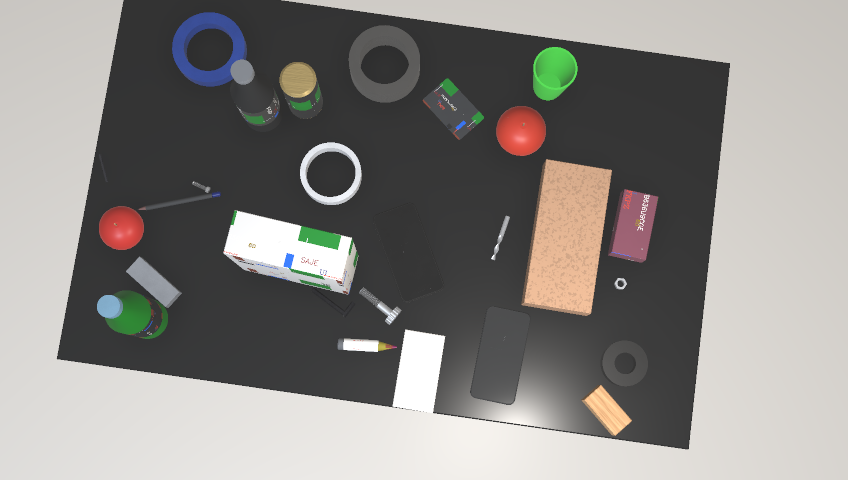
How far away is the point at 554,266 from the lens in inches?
67.09

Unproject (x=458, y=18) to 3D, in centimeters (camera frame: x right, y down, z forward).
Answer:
(7.4, -47.7, 248.1)

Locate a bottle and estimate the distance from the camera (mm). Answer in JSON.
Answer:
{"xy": [133, 314], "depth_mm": 1566}

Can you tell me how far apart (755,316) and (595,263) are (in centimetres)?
82.8

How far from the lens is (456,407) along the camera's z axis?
5.645ft

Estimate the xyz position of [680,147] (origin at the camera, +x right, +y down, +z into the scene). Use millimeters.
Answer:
(397, -143, 1780)

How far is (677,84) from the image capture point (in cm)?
179.4

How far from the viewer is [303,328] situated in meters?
1.734

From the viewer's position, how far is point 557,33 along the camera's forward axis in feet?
8.134

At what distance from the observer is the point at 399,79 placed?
1.741 meters

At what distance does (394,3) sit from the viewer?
248.4cm

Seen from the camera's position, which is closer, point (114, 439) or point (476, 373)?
point (476, 373)

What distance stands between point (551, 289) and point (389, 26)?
468 millimetres

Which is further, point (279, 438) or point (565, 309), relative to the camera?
point (279, 438)

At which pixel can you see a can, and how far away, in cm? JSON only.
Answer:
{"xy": [301, 90], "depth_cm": 164.8}

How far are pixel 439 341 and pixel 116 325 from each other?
46.3 centimetres

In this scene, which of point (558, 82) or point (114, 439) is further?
point (114, 439)

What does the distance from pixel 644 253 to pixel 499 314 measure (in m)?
0.235

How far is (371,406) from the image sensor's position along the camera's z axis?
2.363 m
